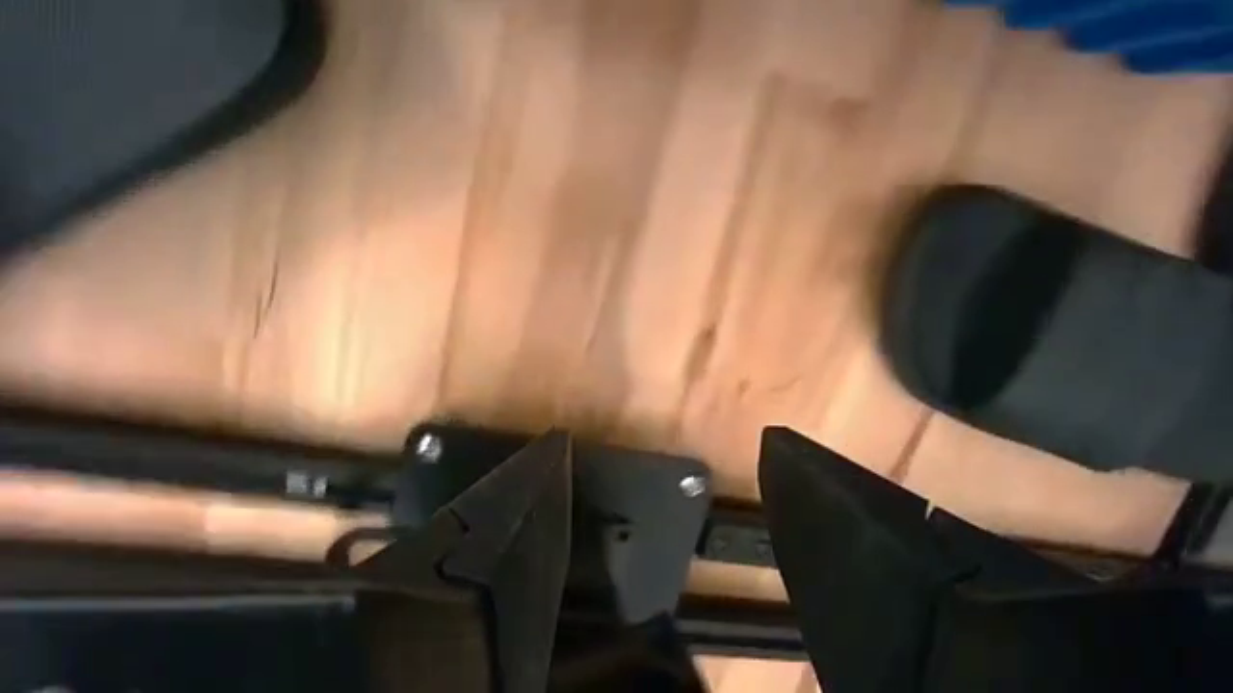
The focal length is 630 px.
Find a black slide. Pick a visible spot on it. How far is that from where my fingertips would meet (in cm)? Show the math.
Where the fingertips would meet: at (678, 460), depth ≈ 11.0 cm
Black slide: at (1060, 328), depth ≈ 25.7 cm
Ahead = object depth - fingertip depth = 25.7 - 11.0 = 14.7 cm
Right of the fingertips ≈ 17.3 cm
Down from the fingertips ≈ -2.9 cm
Total distance = √(ahead² + right² + down²) = √(14.7² + 17.3² + (-2.9)²) = 22.9 cm
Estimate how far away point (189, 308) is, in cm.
21.8
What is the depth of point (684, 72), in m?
0.23
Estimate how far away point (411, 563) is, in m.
0.06
